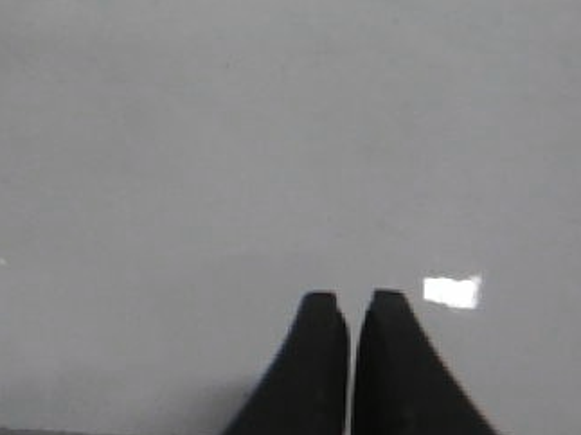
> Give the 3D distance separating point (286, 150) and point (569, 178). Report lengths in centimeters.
approx. 5 centimetres
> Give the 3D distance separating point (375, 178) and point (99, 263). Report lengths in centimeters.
approx. 5 centimetres
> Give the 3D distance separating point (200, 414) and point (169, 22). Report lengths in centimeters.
approx. 7 centimetres
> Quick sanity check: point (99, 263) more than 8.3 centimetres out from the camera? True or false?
true
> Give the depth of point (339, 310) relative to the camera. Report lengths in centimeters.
approx. 11 centimetres
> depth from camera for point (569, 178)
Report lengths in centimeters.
approx. 16 centimetres
